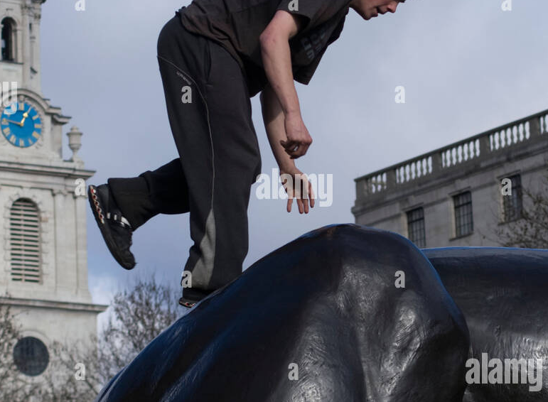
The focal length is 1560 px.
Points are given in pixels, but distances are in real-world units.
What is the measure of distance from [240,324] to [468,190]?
6222 centimetres

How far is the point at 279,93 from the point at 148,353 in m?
1.21

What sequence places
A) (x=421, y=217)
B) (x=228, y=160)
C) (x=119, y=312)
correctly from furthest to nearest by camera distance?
(x=421, y=217)
(x=119, y=312)
(x=228, y=160)

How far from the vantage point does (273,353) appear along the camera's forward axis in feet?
11.7

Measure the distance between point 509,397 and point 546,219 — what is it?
38.9m

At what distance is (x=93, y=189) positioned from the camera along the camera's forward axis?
229 inches

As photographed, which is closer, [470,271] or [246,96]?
[470,271]

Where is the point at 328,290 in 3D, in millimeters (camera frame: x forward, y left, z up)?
(3651, -128, -211)

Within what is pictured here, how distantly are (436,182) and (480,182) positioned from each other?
2.90 meters

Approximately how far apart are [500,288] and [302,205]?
4.55 ft

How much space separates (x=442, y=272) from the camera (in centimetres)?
407

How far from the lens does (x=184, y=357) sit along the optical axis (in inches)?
148

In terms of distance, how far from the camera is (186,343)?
380cm

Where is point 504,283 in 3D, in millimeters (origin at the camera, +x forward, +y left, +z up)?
(4072, -605, -217)

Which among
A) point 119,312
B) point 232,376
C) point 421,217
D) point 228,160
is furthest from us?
point 421,217

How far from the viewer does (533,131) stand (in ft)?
205

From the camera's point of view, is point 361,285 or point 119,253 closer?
point 361,285

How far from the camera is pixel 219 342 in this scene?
368 cm

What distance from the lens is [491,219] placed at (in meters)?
62.7

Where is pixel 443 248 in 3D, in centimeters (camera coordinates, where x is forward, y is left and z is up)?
(421, -46, -13)

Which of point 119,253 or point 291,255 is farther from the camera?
point 119,253

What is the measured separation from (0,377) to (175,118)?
5952cm

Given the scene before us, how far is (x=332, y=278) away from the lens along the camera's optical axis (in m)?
3.68
